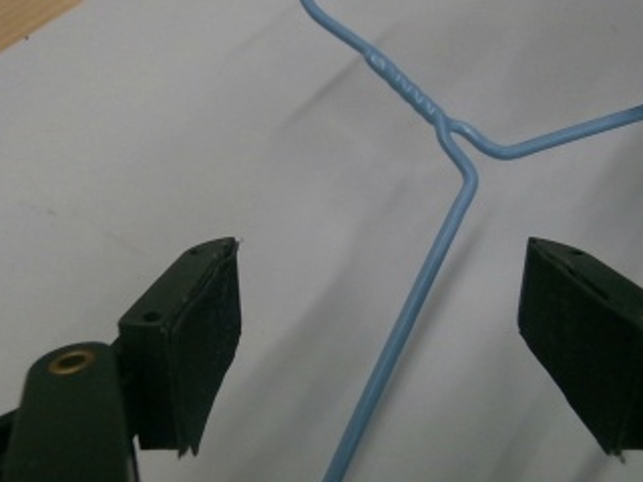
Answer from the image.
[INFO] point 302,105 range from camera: 18.8 cm.
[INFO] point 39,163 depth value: 18.2 cm.
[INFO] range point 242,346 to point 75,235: 7.9 cm.
